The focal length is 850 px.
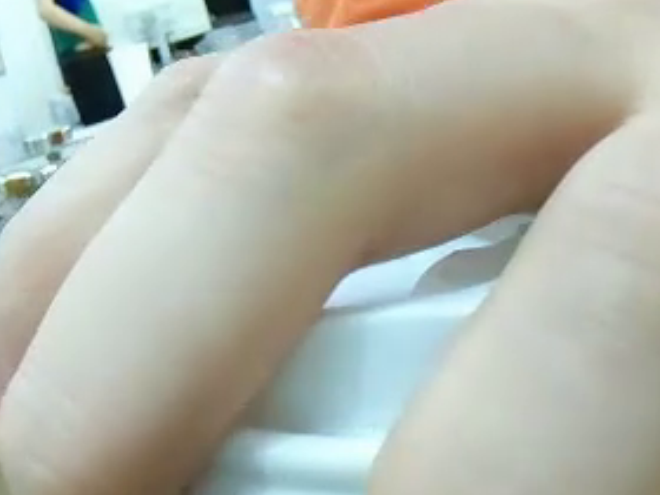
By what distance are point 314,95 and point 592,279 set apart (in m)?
0.030

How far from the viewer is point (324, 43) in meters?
0.083

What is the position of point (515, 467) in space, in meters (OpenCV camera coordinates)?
(0.015, 0.018, 0.068)

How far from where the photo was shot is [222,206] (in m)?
0.078

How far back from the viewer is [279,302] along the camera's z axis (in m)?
0.079

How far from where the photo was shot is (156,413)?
78mm

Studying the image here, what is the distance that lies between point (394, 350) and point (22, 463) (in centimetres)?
3.9

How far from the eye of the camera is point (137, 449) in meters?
0.078

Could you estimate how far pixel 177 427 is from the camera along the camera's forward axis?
7.9cm

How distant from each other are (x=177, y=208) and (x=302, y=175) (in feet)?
0.040

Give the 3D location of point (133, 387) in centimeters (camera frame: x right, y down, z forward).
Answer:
(-1.8, 1.3, 7.7)

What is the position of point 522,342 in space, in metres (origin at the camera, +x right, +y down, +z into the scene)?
(0.016, 0.008, 0.072)

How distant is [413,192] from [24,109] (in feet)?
21.290

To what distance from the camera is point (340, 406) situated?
0.087 metres

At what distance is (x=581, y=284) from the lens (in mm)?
71

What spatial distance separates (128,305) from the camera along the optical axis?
0.256ft
